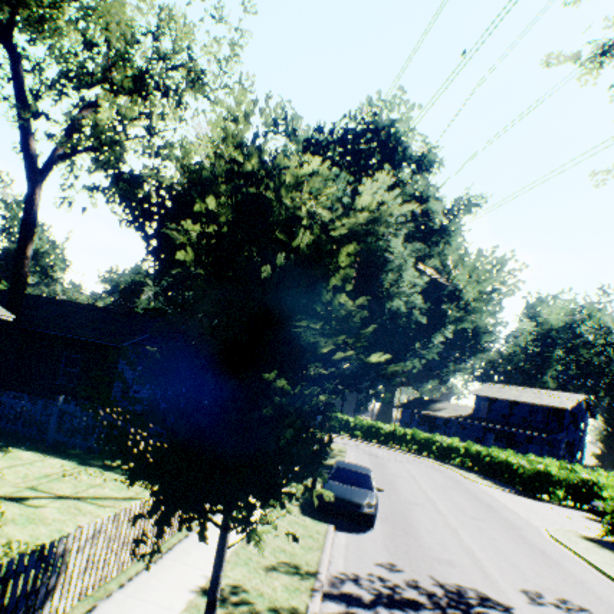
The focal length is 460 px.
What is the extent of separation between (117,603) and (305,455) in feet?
14.5

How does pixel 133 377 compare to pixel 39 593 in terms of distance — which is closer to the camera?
pixel 39 593

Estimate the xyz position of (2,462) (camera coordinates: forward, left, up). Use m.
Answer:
(12.89, 9.41, -4.80)

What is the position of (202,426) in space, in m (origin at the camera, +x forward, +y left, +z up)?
(5.27, 1.26, -1.43)

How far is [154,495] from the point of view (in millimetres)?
5485

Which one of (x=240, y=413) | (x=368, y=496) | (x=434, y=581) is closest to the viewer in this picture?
(x=240, y=413)

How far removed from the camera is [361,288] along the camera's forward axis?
1219 inches

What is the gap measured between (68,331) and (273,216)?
1887 cm

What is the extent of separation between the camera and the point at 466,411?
210ft

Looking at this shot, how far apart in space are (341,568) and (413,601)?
1749 millimetres

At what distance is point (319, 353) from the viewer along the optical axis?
570 centimetres

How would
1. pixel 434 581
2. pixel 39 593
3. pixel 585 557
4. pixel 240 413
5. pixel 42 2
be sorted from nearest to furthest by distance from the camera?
pixel 240 413 < pixel 39 593 < pixel 434 581 < pixel 585 557 < pixel 42 2

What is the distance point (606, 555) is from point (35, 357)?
2643 cm

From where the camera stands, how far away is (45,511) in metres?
9.87

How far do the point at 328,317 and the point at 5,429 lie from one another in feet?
58.7

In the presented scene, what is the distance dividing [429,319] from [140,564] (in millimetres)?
34020

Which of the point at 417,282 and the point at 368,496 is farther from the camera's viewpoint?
the point at 417,282

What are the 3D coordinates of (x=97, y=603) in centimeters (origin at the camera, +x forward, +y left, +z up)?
(649, 326, -460)

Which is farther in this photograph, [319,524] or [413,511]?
[413,511]

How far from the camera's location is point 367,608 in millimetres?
8877

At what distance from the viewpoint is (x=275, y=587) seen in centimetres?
857

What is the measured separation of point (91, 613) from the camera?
6196 millimetres

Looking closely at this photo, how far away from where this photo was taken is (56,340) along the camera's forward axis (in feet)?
72.4
